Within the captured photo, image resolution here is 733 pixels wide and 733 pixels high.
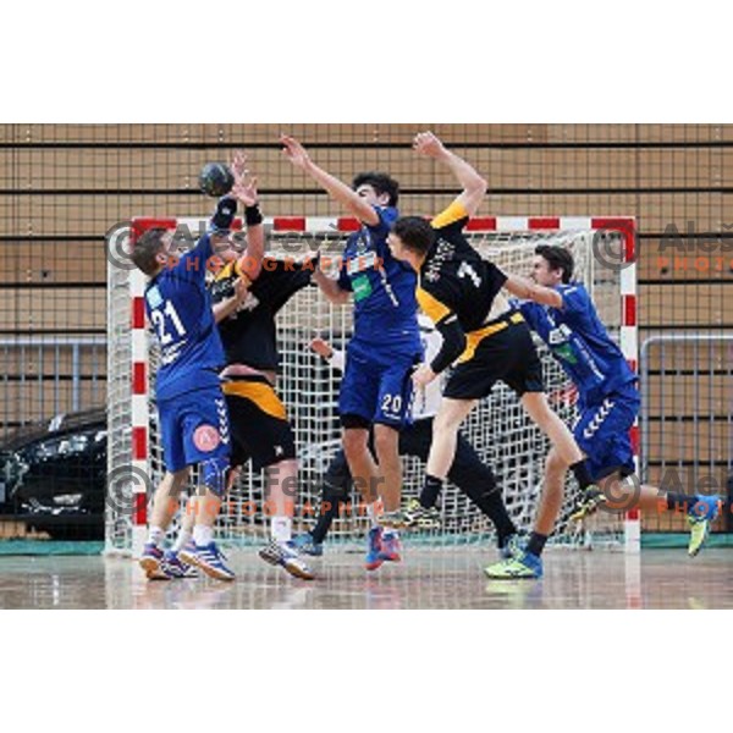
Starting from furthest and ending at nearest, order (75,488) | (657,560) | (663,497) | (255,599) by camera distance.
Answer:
(75,488), (657,560), (663,497), (255,599)

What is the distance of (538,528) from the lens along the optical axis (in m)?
17.3

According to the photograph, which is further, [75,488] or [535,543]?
[75,488]

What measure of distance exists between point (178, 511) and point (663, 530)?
6.62 metres

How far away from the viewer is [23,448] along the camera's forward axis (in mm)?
25375

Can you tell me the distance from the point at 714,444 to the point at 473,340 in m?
11.9

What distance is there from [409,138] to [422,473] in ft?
19.7

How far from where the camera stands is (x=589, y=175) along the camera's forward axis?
2950 centimetres

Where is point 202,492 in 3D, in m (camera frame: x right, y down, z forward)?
(-0.85, 0.65, 17.02)

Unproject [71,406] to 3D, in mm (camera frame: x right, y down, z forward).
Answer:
(-2531, 341, 28203)

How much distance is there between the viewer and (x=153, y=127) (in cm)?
2978

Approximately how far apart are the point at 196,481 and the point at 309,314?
5.59ft

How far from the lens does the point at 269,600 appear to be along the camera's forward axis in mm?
15211

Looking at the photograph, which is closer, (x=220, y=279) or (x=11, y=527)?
(x=220, y=279)

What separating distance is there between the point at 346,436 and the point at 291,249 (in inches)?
250

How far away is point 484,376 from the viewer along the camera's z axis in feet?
55.3

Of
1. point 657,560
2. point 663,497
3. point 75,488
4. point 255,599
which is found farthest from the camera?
point 75,488

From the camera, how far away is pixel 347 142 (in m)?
29.7

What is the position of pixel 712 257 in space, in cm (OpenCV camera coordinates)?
(307, -97, 2917)

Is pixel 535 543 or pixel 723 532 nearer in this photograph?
pixel 535 543

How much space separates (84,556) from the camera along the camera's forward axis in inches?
918

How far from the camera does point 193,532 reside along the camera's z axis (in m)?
17.4

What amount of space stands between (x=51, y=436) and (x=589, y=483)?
912 cm
